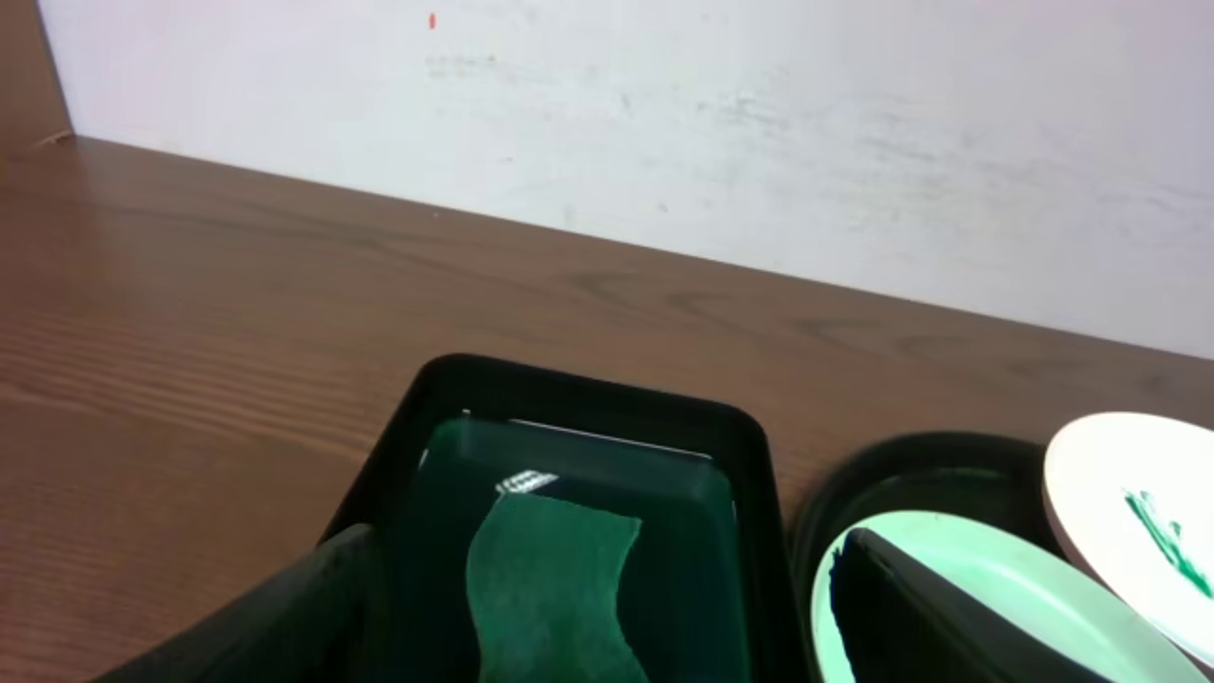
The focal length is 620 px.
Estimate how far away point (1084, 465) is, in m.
0.38
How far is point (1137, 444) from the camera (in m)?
0.39
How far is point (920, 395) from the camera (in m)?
0.47
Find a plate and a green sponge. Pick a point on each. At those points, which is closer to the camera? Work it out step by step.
Plate: at (1030, 587), depth ≈ 31.1 cm
Green sponge: at (551, 543), depth ≈ 25.8 cm
Compare the depths: 25.8 < 31.1
Answer: green sponge
